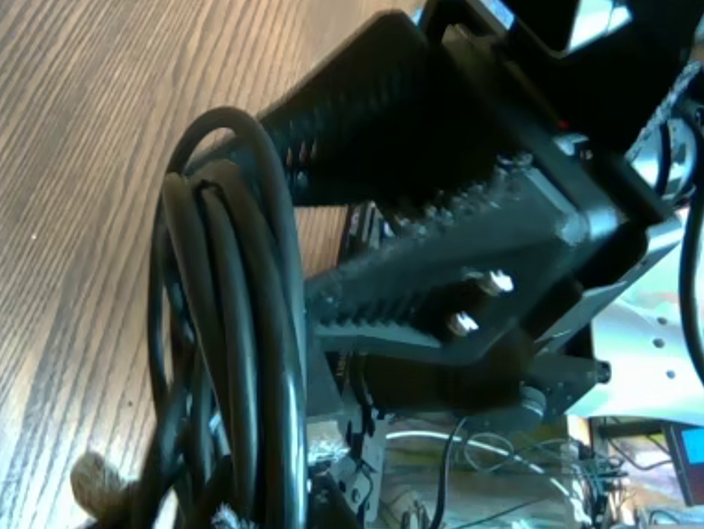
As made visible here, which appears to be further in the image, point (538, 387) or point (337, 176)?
point (538, 387)

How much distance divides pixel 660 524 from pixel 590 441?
34.71 inches

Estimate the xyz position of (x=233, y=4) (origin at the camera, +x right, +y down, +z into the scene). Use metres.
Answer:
(-0.082, -0.178, 0.409)

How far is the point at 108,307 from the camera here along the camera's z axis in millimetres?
270

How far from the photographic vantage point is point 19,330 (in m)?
0.228

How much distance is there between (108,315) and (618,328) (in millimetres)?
281

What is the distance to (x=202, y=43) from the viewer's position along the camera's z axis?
36.9cm

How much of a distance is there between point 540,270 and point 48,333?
19.6cm

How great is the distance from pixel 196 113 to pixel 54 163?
0.375ft

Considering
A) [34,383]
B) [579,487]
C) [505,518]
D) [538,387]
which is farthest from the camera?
[505,518]

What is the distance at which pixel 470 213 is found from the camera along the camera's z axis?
0.465 feet

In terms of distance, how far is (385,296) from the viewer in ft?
0.476

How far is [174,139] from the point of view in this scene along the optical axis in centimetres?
33.1

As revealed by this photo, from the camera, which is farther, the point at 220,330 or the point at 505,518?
the point at 505,518

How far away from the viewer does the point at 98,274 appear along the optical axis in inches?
10.57

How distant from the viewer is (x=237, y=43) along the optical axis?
40.6cm

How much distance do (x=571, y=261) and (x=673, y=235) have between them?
2.5 centimetres

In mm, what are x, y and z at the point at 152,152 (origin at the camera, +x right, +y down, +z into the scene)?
(-107, -60, 313)

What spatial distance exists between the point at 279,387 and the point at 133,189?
24.7 centimetres

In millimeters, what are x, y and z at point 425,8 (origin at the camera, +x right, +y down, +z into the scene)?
(22, -78, 189)

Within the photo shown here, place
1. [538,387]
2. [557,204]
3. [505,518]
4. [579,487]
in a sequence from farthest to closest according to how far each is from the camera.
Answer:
[505,518], [579,487], [538,387], [557,204]

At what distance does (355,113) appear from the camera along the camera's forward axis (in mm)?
171

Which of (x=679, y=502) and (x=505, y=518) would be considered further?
(x=679, y=502)
